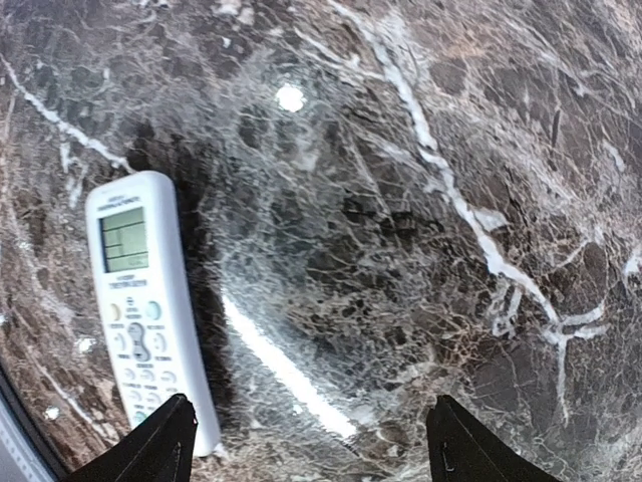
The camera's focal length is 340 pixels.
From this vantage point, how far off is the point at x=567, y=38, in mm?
104 millimetres
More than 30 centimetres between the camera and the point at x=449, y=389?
no
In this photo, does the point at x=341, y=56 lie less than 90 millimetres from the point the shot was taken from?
no
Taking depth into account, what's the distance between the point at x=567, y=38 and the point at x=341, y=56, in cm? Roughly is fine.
10 centimetres
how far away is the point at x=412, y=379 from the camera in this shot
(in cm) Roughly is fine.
13 centimetres
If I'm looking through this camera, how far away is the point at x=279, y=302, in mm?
141 millimetres
